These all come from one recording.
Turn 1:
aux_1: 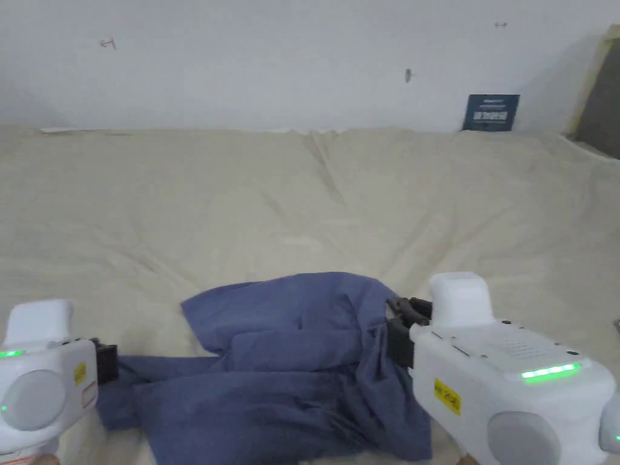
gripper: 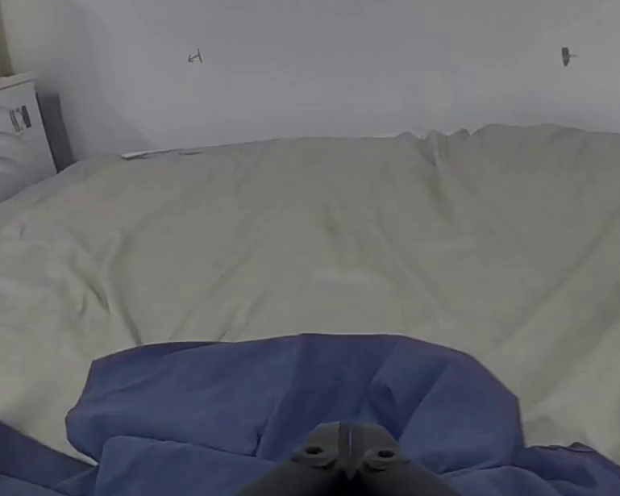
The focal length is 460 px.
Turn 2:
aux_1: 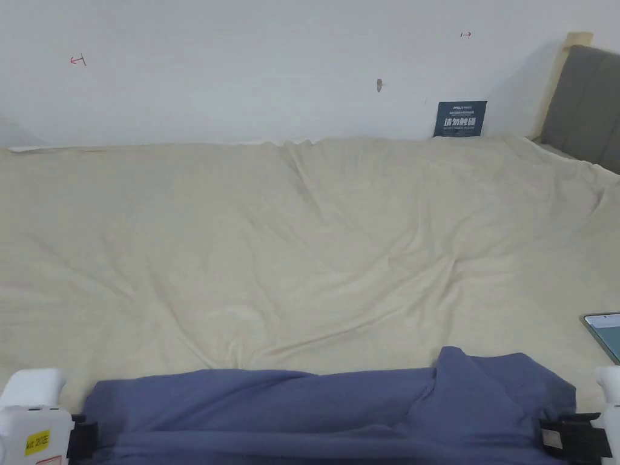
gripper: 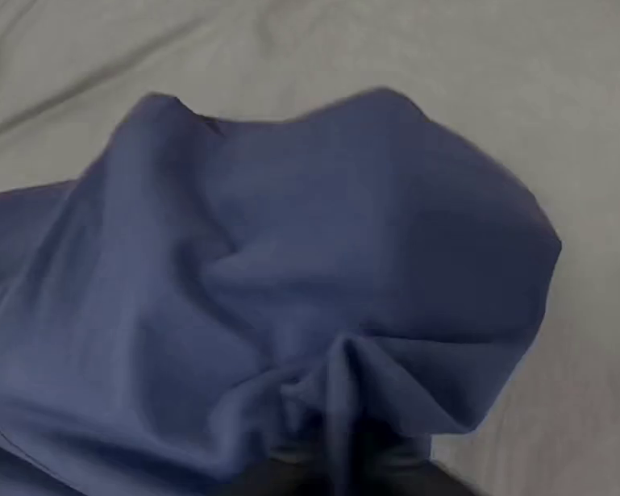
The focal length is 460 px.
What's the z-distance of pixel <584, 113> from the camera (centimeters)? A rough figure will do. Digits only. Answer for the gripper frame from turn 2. 18
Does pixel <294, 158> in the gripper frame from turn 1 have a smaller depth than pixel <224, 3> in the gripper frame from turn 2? Nope.
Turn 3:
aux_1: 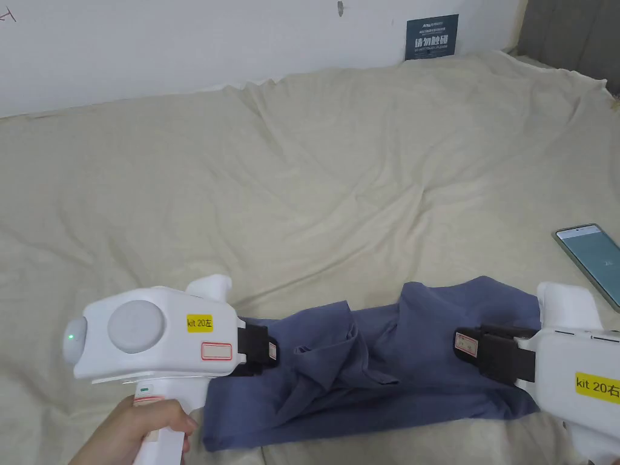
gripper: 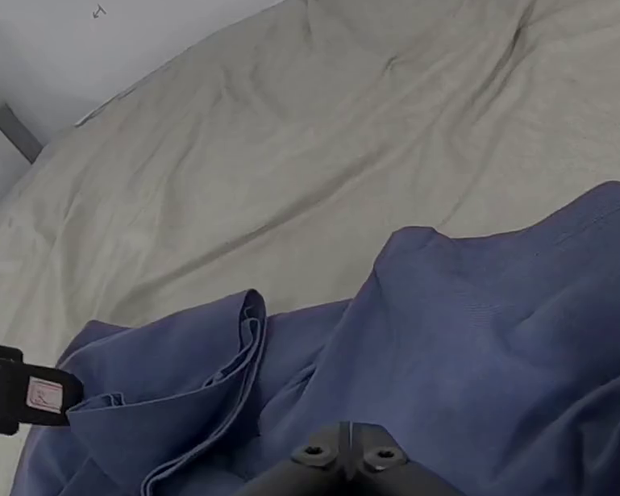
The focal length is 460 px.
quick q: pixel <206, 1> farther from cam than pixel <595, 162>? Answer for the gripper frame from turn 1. Yep.
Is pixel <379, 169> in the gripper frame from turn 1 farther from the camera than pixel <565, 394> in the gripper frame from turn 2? Yep.
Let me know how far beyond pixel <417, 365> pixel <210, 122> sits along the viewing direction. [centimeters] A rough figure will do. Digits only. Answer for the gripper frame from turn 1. 97
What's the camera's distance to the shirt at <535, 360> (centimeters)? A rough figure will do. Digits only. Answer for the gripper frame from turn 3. 13
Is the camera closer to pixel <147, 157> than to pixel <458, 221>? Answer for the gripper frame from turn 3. Nope.
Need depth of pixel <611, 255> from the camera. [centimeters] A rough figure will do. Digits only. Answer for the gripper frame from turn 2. 15
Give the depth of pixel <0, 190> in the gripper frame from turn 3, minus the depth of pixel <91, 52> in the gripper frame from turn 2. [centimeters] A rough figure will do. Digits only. 105
